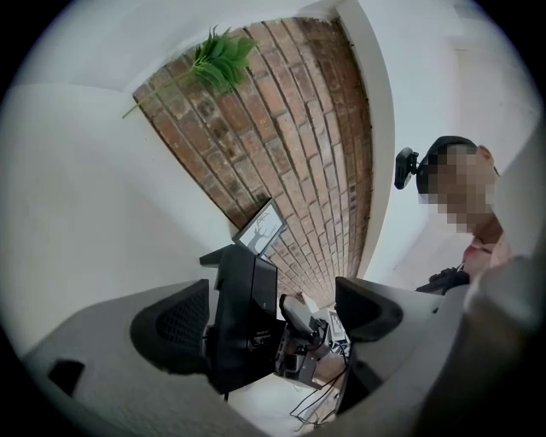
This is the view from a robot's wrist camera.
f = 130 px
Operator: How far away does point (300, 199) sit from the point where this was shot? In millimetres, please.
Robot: 514 mm, roughly.
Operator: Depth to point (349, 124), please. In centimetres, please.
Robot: Maybe 38.3 cm.
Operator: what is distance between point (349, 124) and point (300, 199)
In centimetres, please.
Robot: Just about 35.8 cm.
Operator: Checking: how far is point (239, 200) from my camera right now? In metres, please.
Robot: That's 0.434 m.
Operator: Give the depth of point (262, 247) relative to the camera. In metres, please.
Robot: Around 0.488 m.
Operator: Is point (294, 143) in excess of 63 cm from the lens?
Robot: No
